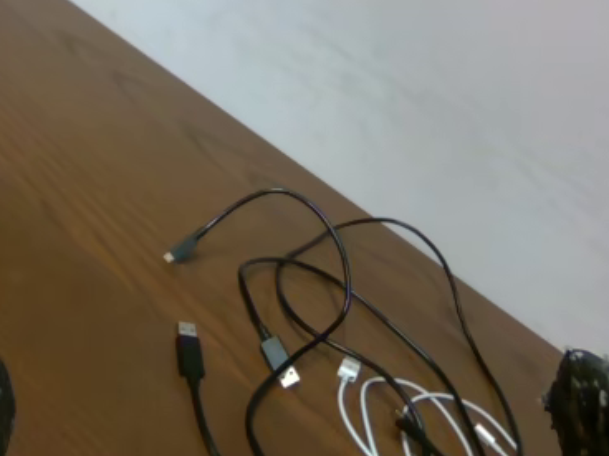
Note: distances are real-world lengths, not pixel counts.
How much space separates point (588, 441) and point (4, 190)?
1.237 ft

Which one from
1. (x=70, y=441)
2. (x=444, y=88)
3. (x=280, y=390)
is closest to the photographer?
(x=70, y=441)

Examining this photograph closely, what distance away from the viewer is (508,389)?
48.1 centimetres

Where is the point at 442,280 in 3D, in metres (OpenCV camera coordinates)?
(0.150, 0.057, 0.596)

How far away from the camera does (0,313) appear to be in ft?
0.93

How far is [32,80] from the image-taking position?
496 mm

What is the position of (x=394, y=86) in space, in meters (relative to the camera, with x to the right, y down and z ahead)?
(0.097, -0.154, 0.589)

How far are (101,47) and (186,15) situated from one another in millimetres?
111

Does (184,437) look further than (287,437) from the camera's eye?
No

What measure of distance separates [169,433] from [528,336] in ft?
1.43

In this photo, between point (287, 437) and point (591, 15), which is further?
point (591, 15)

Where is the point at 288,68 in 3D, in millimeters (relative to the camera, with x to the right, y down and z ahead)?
(-19, -187, 626)

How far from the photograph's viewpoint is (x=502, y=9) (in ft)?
1.74

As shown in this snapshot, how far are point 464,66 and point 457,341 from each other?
27.6cm

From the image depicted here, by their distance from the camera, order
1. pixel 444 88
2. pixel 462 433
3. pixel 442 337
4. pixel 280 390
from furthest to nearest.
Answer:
pixel 444 88, pixel 442 337, pixel 462 433, pixel 280 390

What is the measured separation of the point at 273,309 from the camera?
40.5 cm

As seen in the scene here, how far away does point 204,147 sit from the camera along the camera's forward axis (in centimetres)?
56.0

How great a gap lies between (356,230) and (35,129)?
0.33m

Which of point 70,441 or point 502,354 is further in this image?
point 502,354

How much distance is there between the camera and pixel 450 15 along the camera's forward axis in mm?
548

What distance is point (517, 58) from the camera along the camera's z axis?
21.24 inches

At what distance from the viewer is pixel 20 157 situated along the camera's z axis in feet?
1.30

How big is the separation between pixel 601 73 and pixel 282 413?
0.43 meters
